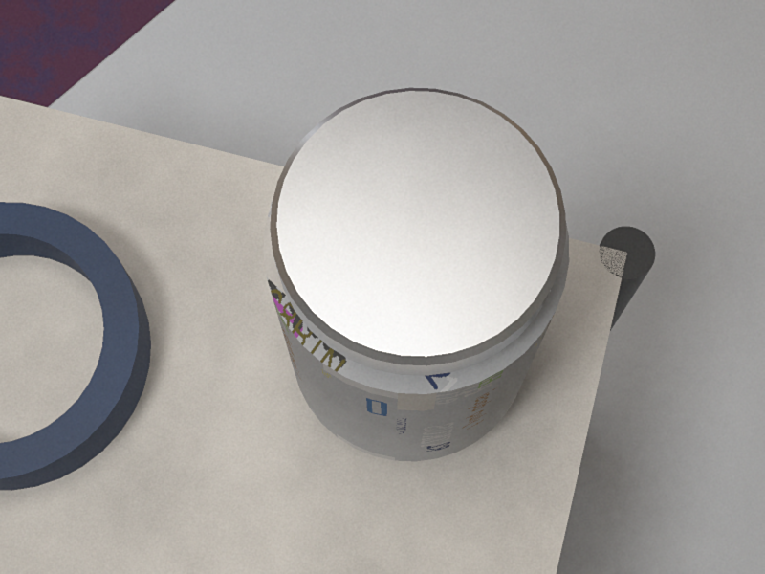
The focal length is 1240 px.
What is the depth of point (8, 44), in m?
1.607
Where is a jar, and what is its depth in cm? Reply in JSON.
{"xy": [415, 268], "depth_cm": 32.4}
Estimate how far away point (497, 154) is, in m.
0.334
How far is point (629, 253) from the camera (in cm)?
46.7
